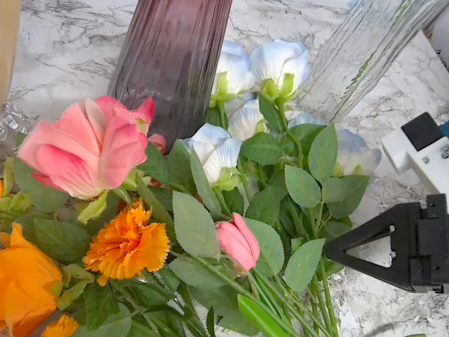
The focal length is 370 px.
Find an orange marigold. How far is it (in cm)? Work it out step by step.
Pixel: (129, 244)
Edges: (100, 276), (159, 223)
Size in the image = √((159 − 100)² + (276 − 223)²) = 79 px
Actual size ≈ 5.2 cm
Distance = focal length × actual size ÷ size in the image = 370 × 5.2 ÷ 79 = 24.4 cm
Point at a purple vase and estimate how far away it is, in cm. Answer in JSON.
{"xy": [184, 17], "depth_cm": 27.6}
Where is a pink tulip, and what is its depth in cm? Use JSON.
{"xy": [82, 153], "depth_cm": 23.4}
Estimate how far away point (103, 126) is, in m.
0.239
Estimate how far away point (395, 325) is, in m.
0.408
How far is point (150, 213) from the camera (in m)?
0.266
